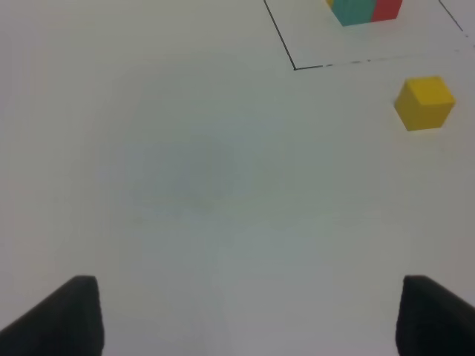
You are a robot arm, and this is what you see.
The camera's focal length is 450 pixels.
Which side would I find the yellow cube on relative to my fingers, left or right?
right
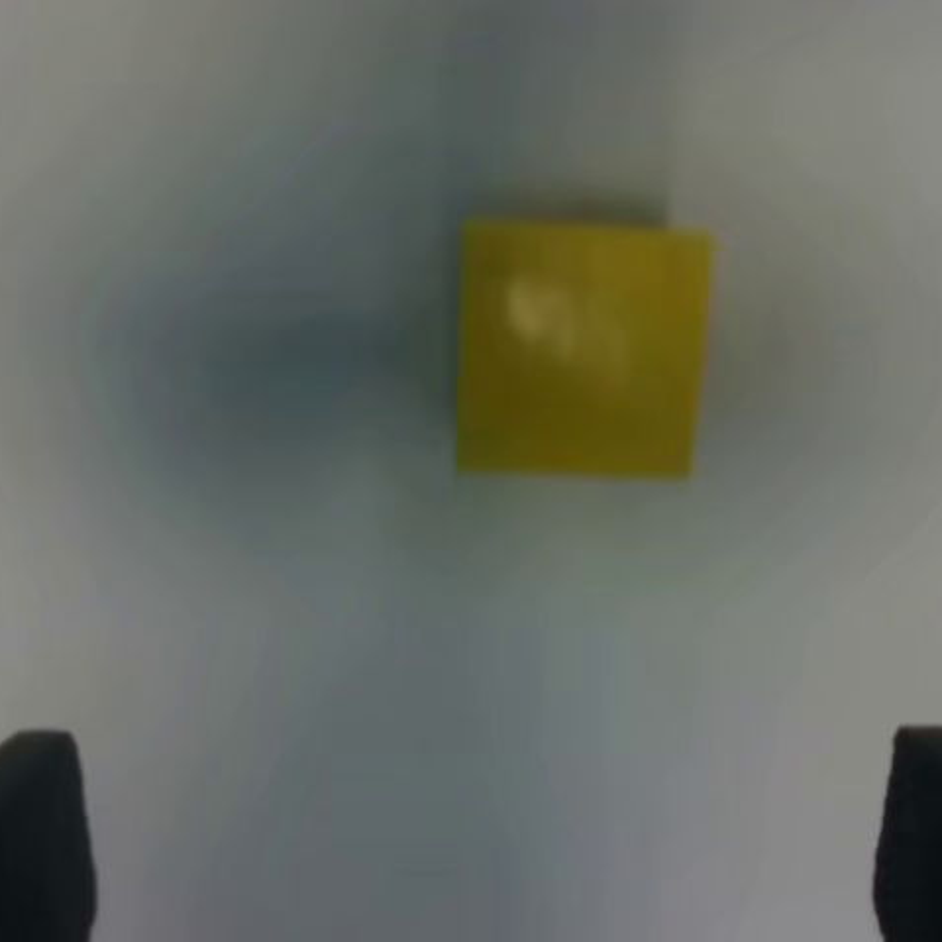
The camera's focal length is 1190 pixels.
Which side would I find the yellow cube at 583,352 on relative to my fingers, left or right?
right
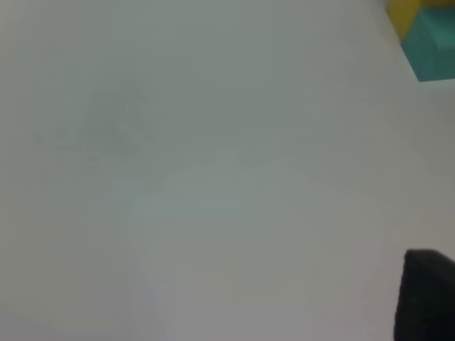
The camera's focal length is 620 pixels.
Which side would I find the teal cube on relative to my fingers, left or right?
right
